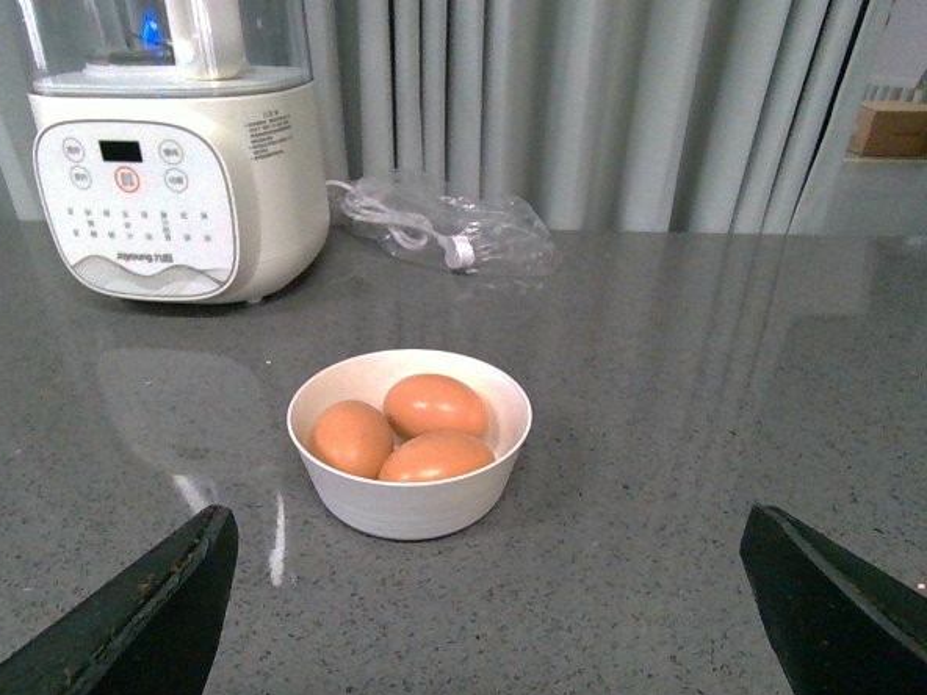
For alignment with the white bowl seen at x=409, y=504, would you move the gripper left or right? -> left
What is the distance between the camera and the white bowl seen at x=409, y=504? -> 26.6 centimetres
